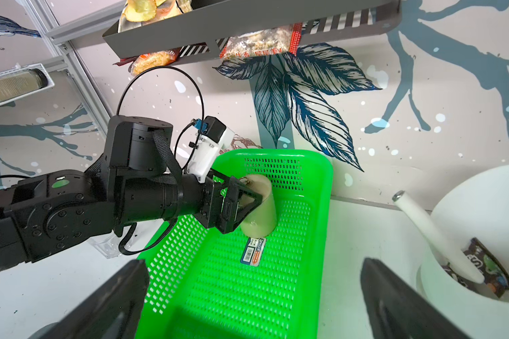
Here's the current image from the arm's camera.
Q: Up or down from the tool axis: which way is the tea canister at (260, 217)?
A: down
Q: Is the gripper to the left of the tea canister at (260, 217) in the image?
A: yes
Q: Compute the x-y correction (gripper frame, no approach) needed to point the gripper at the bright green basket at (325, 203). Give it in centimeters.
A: right by 11.0 cm, then down by 14.4 cm
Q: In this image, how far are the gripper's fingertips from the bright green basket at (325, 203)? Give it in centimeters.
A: about 27.5 cm
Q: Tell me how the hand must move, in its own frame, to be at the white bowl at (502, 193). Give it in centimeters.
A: right by 27.9 cm, then down by 7.3 cm, then forward by 14.0 cm
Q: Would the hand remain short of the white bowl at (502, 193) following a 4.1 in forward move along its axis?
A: yes
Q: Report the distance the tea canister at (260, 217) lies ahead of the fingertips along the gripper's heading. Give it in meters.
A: about 0.245 m
